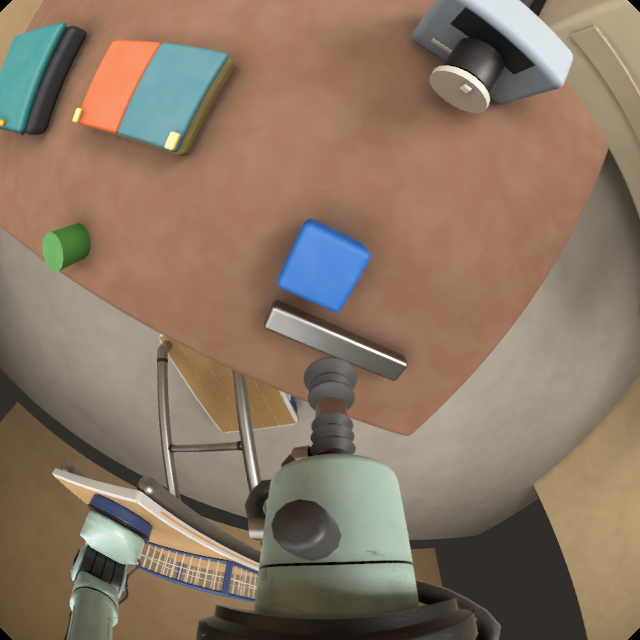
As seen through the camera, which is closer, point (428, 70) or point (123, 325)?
point (428, 70)

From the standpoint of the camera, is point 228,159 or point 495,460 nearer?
point 228,159

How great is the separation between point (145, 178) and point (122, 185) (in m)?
0.04

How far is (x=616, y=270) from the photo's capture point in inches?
40.64

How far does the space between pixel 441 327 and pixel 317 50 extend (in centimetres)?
38.9

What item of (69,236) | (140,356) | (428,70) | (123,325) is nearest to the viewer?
(428,70)

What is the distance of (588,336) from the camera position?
1.28 meters

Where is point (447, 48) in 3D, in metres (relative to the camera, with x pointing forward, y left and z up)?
(0.154, -0.136, 0.289)

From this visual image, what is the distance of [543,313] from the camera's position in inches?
47.58

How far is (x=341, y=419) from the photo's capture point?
92 mm

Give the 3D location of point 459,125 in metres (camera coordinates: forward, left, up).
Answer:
(0.225, -0.163, 0.227)

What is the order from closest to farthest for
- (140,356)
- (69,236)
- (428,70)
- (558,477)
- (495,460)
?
(428,70)
(69,236)
(140,356)
(495,460)
(558,477)

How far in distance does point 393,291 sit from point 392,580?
12.36 inches

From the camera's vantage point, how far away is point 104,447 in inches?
79.04

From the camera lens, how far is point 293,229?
11.51 inches

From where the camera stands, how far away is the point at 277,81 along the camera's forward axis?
20.9 centimetres

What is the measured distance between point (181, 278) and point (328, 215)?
0.21 metres

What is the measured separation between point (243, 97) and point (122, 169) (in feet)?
0.61

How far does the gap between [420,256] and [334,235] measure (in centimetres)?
12.2

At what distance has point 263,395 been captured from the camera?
1292 millimetres

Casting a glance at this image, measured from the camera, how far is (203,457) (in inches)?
72.89

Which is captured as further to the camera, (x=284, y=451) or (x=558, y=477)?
(x=558, y=477)

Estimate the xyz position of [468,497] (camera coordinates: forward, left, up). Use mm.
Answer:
(2308, -1738, -2077)
